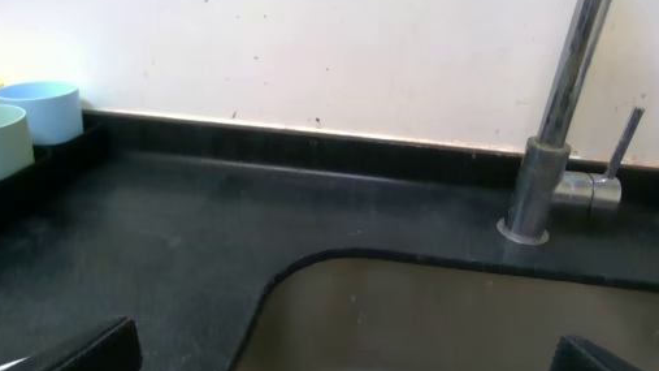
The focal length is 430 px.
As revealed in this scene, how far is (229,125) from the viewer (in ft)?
1.720

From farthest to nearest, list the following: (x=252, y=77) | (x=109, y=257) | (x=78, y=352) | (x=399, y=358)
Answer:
(x=252, y=77), (x=399, y=358), (x=109, y=257), (x=78, y=352)

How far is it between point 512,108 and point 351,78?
0.608 ft

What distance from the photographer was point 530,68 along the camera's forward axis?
454 millimetres

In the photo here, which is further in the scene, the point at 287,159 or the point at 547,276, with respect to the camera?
the point at 287,159

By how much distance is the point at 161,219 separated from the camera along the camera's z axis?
412mm

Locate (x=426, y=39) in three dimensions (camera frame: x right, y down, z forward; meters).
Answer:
(0.105, -0.156, 0.458)

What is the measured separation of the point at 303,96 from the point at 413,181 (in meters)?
0.164

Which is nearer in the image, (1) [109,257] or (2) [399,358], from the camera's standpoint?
(1) [109,257]

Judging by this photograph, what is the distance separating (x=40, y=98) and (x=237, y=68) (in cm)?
20.4

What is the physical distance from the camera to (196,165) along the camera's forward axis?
1.709 feet

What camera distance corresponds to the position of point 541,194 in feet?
1.242

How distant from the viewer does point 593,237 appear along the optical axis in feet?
1.355

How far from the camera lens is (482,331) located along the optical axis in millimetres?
390

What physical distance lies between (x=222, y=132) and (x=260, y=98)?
0.062m

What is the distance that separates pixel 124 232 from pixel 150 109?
210mm

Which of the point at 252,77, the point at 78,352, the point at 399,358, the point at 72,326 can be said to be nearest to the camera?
the point at 78,352

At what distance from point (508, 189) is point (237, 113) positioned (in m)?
0.338

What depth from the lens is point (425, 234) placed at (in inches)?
15.97

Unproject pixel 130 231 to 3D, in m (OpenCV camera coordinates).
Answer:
(-0.181, 0.042, 0.393)

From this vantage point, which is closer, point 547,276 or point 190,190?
point 547,276

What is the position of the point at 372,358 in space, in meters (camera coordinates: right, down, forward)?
(0.040, 0.162, 0.391)

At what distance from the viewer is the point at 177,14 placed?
48.9cm
